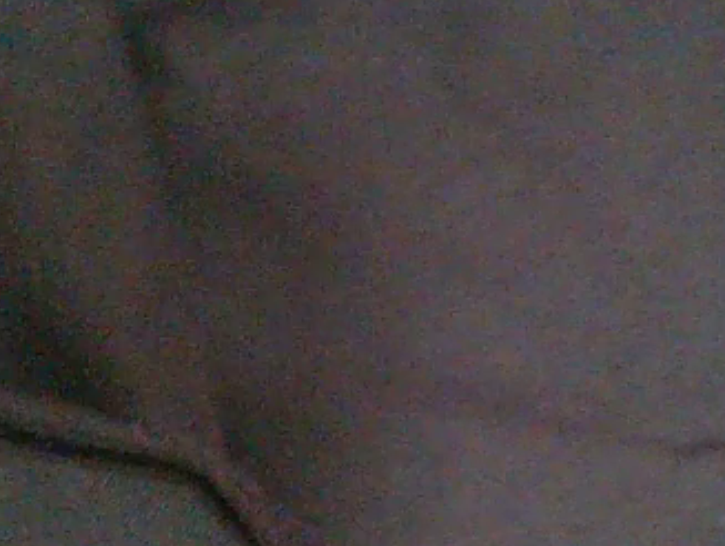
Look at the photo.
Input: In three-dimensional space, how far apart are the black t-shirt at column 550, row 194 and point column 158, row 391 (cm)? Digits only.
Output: 8.6
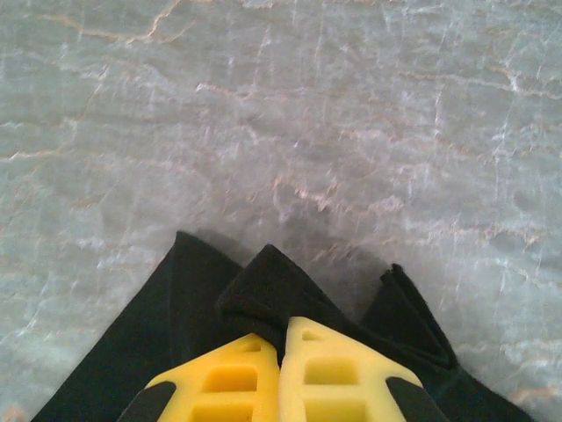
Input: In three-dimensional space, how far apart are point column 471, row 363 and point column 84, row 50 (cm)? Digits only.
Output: 31.9
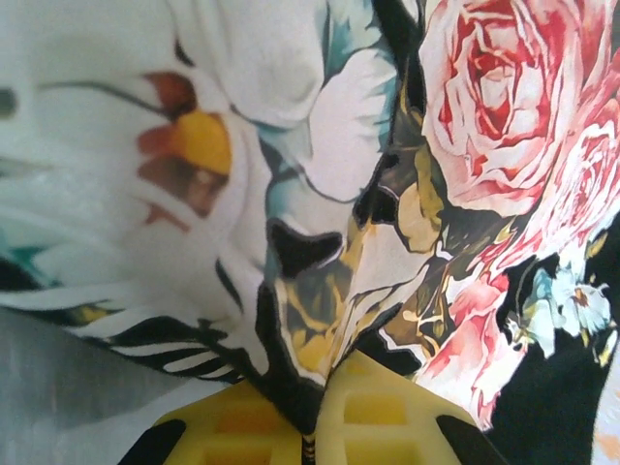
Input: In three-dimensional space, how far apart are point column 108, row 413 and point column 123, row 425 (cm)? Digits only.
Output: 0.6
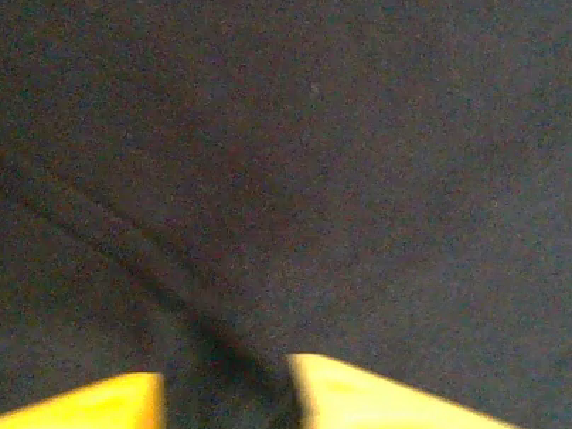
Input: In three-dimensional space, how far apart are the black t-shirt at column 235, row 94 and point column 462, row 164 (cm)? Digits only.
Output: 5.7
